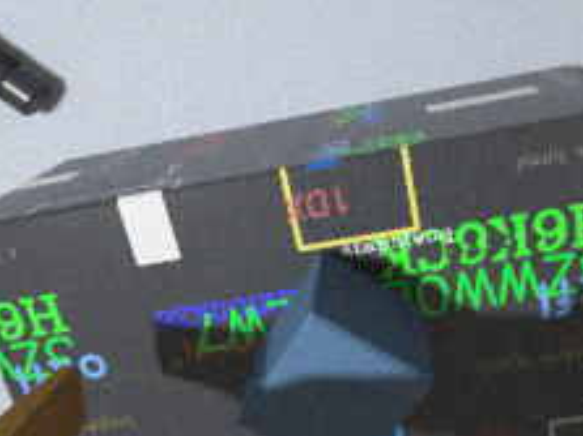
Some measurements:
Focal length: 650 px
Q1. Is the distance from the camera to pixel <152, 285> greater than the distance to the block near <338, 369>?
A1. Yes.

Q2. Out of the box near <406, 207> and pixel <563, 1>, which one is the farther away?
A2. The more distant is pixel <563, 1>.

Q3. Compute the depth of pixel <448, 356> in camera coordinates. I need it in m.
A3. Around 0.148 meters.

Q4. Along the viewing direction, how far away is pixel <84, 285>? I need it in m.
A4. It's roughly 0.152 meters from the lens.

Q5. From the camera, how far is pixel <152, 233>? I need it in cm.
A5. 14.6 centimeters from the camera.

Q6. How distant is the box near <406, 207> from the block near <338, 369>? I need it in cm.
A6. My estimate is 4.0 centimeters.

